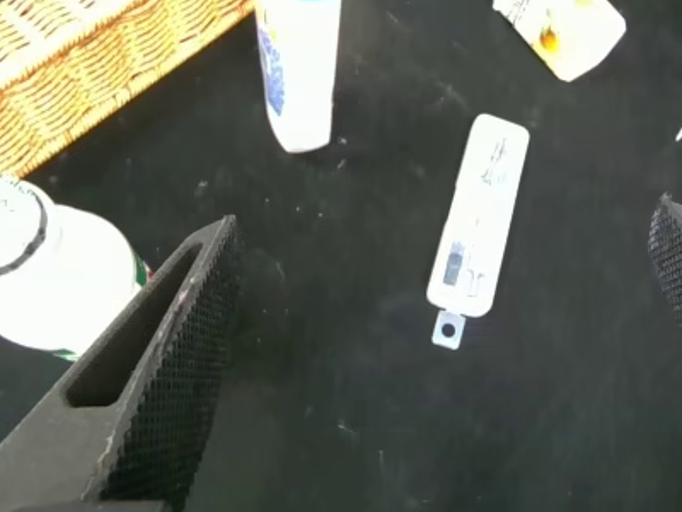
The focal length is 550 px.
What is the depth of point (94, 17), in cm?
26.4
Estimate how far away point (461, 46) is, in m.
0.373
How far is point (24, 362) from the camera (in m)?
0.266
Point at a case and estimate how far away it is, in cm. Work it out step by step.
Pixel: (483, 212)
Opposite edges: (444, 226), (507, 240)
Size in pixels = √((507 − 444)² + (240 − 226)²) = 65 px
True size ≈ 3.8 cm
Distance = focal length × true size / size in pixels = 550 × 3.8 / 65 = 32.2 cm
